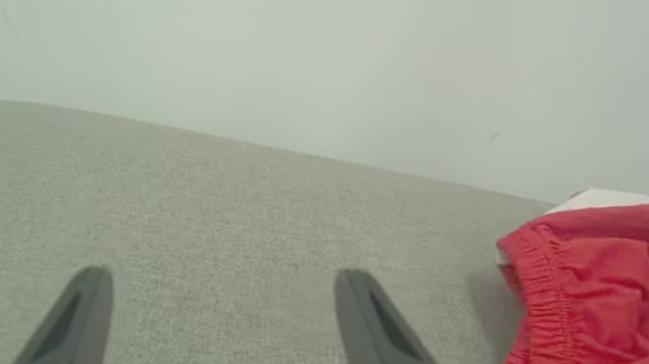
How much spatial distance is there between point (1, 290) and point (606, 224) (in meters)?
0.31

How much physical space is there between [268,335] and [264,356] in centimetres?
1.4

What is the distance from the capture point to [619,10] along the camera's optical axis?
66.0cm

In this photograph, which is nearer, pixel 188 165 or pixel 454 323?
pixel 454 323

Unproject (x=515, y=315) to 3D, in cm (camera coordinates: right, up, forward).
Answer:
(10.3, -7.4, 32.4)

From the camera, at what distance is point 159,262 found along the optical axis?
0.922 ft

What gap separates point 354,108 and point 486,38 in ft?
0.49

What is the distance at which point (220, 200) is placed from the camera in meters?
0.36

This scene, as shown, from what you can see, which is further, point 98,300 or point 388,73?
point 388,73

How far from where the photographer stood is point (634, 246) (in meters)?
0.31

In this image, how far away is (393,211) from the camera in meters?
0.41

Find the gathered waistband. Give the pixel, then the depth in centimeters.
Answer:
[541, 338], 26.9 centimeters

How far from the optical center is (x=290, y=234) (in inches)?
13.32

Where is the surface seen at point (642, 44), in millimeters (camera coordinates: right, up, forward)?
(324, 140, 675)

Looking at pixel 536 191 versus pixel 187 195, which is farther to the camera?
pixel 536 191

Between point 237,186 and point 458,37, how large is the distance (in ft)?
1.19

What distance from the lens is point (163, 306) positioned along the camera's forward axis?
0.832 feet

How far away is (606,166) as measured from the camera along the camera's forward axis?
0.72 m
